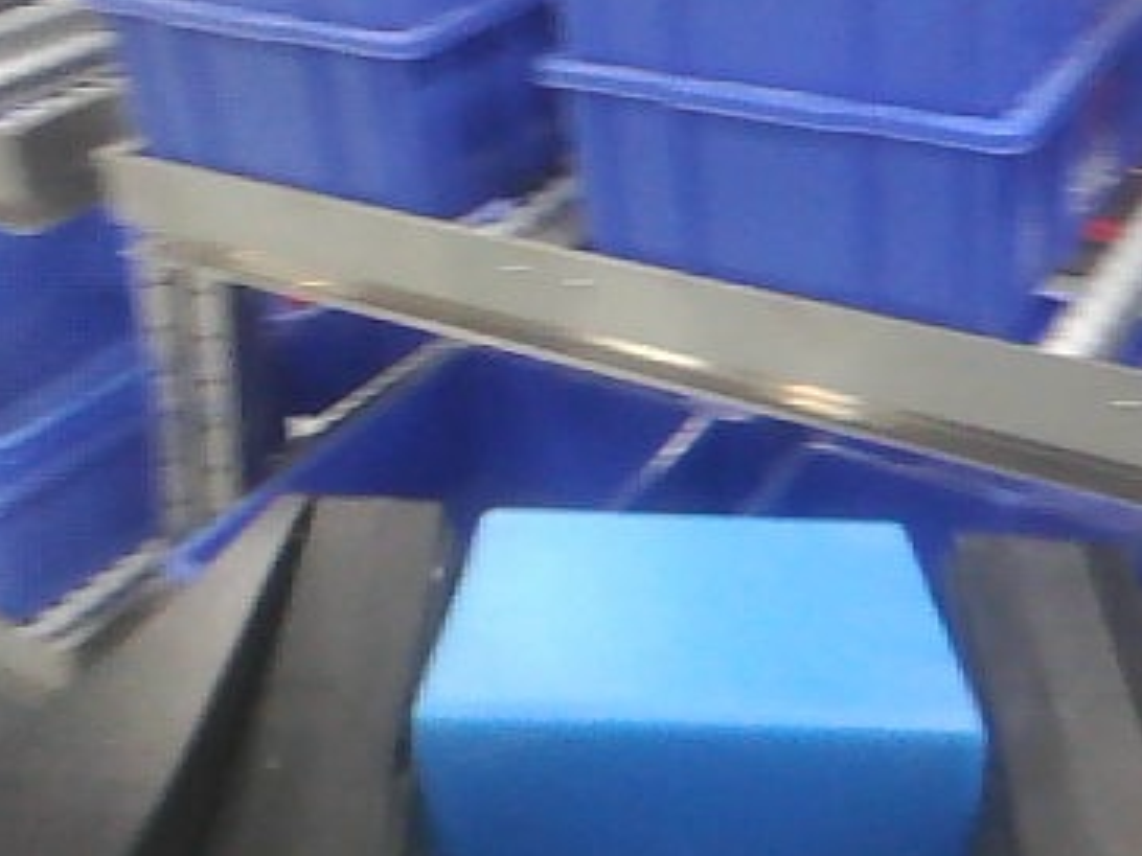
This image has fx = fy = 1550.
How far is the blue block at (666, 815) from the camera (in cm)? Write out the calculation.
Real span ~ 3.2 cm
Opposite edges: (428, 815), (974, 815)
Span in the image = 974 - 428 = 546 px
Depth = focal length * real span / span in the image = 1550 * 3.2 / 546 = 9.1 cm
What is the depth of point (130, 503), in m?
1.809
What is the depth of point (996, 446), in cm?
105.5
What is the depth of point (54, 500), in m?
1.733
